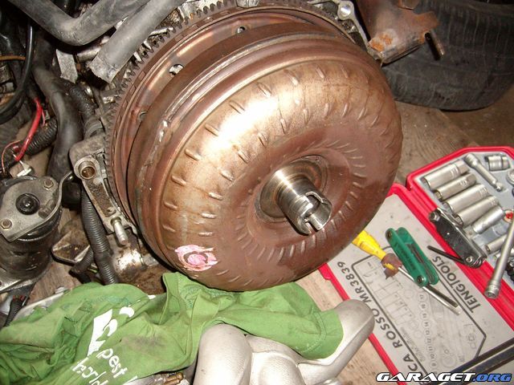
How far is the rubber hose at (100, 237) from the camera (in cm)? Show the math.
Edges: (82, 189), (113, 283)
Actual span ≈ 11.3 cm
Apparent span = √((113 - 82)² + (283 - 189)²) = 99 px
Focal length ≈ 520 px
Depth = focal length × actual span / apparent span = 520 × 11.3 / 99 = 59.4 cm
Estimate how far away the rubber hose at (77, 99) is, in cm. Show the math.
Edges: (62, 78), (87, 120)
Actual span ≈ 4.9 cm
Apparent span = √((87 - 62)² + (120 - 78)²) = 49 px
Depth = focal length × actual span / apparent span = 520 × 4.9 / 49 = 52.0 cm
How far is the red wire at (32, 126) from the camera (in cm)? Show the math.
Edges: (39, 99), (18, 161)
Actual span ≈ 7.1 cm
Apparent span = √((39 - 18)² + (161 - 99)²) = 65 px
Depth = focal length × actual span / apparent span = 520 × 7.1 / 65 = 56.8 cm
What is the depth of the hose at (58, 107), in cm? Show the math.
Edges: (42, 34), (64, 176)
Actual span ≈ 15.3 cm
Apparent span = √((64 - 42)² + (176 - 34)²) = 144 px
Depth = focal length × actual span / apparent span = 520 × 15.3 / 144 = 55.2 cm
